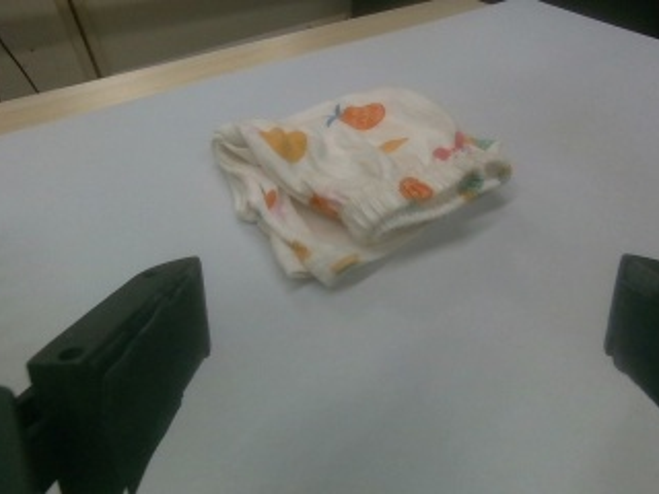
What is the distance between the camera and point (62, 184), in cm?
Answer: roughly 27.3 centimetres
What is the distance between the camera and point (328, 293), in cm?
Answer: roughly 21.1 centimetres
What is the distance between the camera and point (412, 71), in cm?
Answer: roughly 38.2 centimetres
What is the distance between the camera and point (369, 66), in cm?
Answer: roughly 38.8 centimetres
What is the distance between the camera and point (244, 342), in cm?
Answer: roughly 19.3 centimetres
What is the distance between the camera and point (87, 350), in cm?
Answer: roughly 6.4 centimetres
